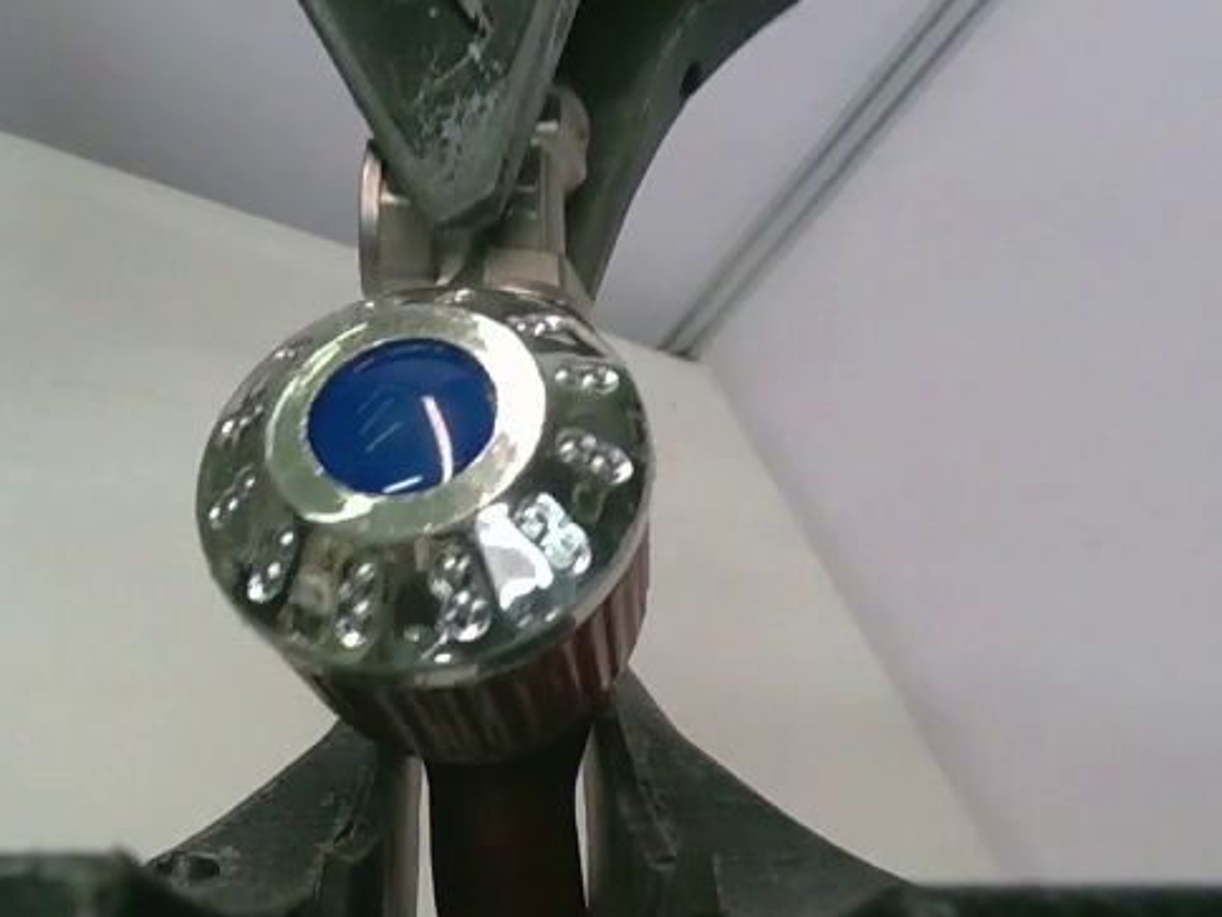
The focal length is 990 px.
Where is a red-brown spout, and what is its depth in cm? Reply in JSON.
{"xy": [511, 905], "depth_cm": 11.4}
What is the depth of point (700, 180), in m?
0.888
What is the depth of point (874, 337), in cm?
85.6
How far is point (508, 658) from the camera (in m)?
0.077
